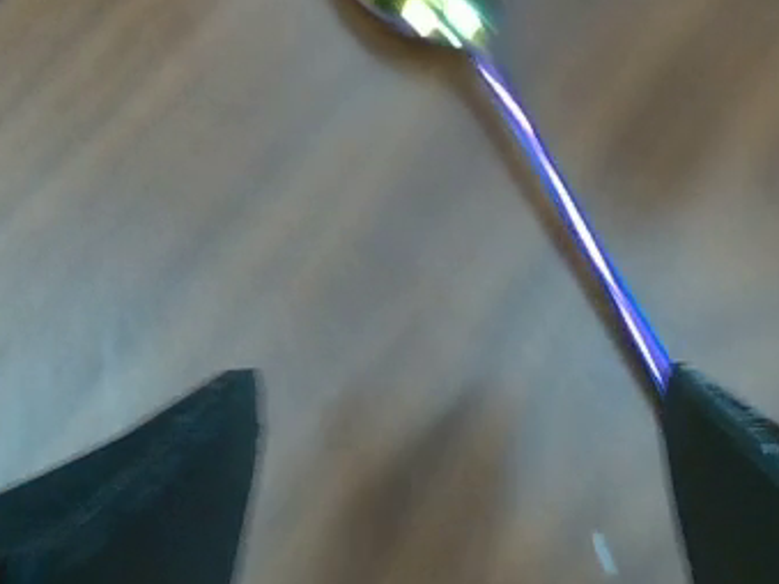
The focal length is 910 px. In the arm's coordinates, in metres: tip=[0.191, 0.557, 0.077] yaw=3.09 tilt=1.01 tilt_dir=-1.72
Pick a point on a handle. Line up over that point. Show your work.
Handle: pixel (575, 226)
Spot straight below the gripper: (418, 392)
Offset right in the picture ~ 0.037 m
Offset up in the picture ~ 0.040 m
Picture right, in the arm's axes = (cos(yaw), sin(yaw)) = (cos(3.09), sin(3.09)) = (-0.999, 0.052)
Picture up, in the arm's axes = (-sin(yaw), cos(yaw)) = (-0.052, -0.999)
Move = offset right * picture right + offset up * picture up = 0.037 * (-0.999, 0.052) + 0.040 * (-0.052, -0.999) = (-0.039, -0.038) m
Target = tip + move = (0.191, 0.557) + (-0.039, -0.038) = (0.152, 0.519) m
Distance to move = sqrt((-0.039)**2 + (-0.038)**2) = 0.054 m
Lined up before the move (within 0.02 m)? 0.054 >= 0.02, so no
